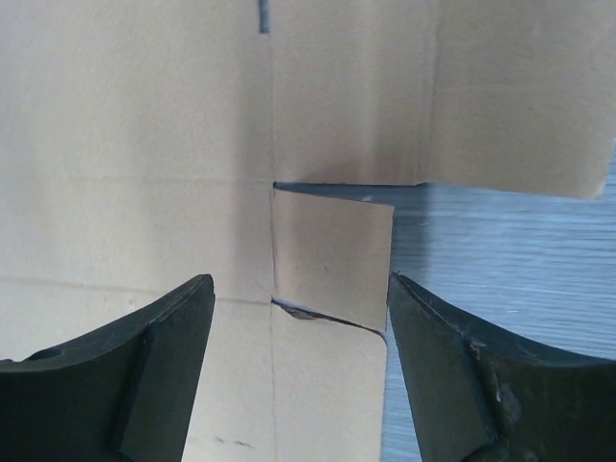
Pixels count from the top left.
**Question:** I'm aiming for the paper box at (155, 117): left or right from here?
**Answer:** left

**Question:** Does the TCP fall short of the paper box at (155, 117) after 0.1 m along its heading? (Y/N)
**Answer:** N

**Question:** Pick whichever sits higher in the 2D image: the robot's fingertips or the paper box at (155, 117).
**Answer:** the paper box at (155, 117)

